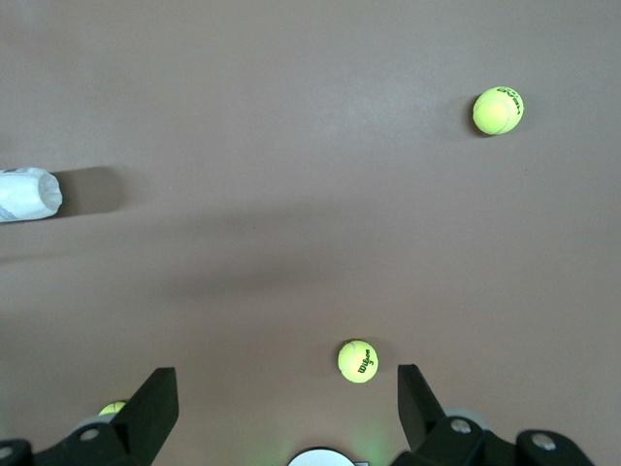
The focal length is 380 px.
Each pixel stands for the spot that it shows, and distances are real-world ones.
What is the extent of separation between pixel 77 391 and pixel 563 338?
0.906 m

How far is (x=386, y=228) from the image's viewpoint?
62.5cm

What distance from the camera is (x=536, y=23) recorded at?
21.52 inches

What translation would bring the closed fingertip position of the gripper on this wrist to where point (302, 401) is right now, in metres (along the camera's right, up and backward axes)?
(-0.009, -0.254, -0.541)

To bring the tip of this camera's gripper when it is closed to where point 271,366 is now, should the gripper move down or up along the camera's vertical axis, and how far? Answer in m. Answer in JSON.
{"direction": "down", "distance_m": 0.183}

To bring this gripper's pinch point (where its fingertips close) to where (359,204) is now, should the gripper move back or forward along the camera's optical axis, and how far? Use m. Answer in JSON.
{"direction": "forward", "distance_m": 0.454}

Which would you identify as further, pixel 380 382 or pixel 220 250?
pixel 380 382

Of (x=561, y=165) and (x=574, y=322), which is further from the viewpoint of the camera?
(x=574, y=322)

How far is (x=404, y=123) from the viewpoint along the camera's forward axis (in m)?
0.586

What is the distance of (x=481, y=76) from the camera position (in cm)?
56.6

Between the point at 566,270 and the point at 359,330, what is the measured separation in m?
0.364

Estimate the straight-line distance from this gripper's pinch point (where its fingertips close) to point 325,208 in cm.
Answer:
47.0

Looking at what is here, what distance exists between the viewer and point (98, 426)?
4.20 inches

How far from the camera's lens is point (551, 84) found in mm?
564

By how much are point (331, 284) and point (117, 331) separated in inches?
15.84

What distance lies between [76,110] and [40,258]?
0.270 m

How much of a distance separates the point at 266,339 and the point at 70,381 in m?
0.393

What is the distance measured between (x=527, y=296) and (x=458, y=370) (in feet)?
0.586

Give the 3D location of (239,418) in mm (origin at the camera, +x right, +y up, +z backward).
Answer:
(-142, -355, -718)

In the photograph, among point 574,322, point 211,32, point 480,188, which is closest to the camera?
point 211,32

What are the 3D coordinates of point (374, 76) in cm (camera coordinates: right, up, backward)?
(9.4, 24.2, -57.2)

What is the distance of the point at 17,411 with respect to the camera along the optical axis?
730 millimetres

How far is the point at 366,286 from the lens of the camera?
25.54 inches

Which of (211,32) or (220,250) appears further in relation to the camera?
(220,250)

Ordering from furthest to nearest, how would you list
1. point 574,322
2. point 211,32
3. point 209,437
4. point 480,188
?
point 209,437
point 574,322
point 480,188
point 211,32

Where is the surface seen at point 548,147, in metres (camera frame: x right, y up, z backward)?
(0.371, 0.137, -0.585)

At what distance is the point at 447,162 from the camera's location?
0.597m
